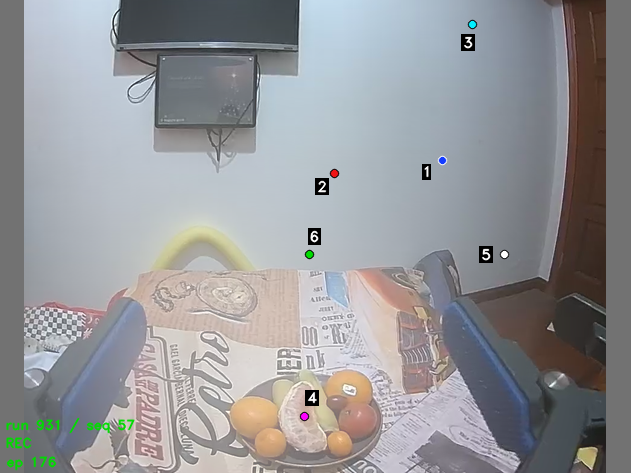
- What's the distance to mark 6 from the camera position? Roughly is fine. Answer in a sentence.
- It's 1.7 metres away.
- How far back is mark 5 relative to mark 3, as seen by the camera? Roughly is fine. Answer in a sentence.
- It's 0.5 metres farther away.
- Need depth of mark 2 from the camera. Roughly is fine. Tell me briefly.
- About 1.6 metres.
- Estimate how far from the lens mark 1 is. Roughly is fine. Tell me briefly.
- Looks like 1.7 metres.
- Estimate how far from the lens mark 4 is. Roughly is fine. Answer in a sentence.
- I'd estimate 0.4 metres.
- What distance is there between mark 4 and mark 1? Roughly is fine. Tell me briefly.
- Around 1.6 metres, point to point.
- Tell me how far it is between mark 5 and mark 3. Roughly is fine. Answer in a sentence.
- It's about 1.3 metres.
